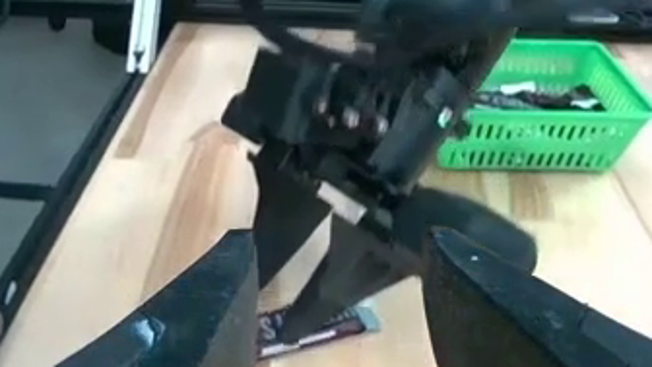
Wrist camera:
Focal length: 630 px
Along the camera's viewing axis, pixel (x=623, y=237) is 0.411 meters out.
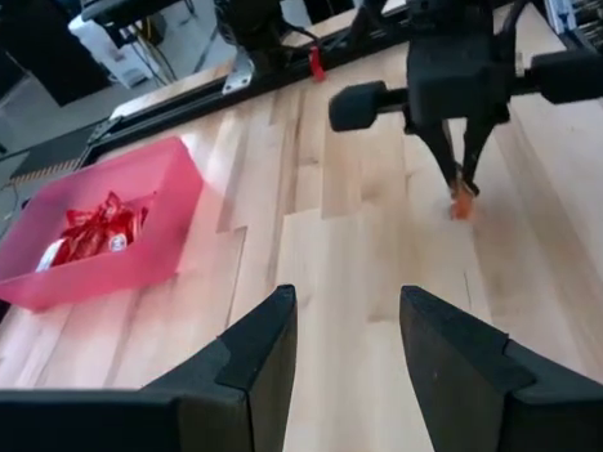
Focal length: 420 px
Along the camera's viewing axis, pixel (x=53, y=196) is 0.610 meters out.
